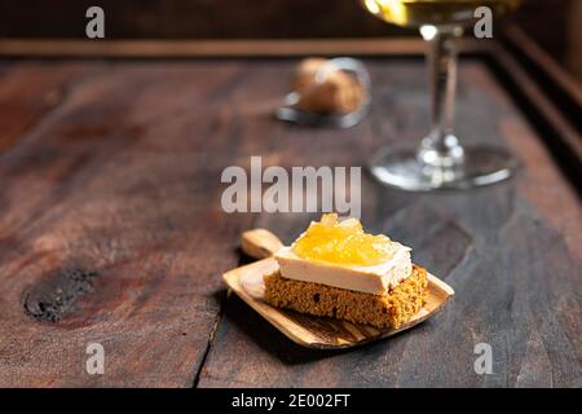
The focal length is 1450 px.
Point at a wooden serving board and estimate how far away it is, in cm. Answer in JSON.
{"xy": [305, 322], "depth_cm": 50.6}
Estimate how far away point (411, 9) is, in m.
0.619
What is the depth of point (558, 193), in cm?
62.2
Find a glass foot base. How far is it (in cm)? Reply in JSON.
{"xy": [441, 177], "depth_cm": 64.5}
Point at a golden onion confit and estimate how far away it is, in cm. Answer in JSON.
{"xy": [343, 243], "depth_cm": 50.6}
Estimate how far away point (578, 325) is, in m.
0.509
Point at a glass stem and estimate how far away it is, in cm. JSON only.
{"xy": [441, 100], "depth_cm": 65.6}
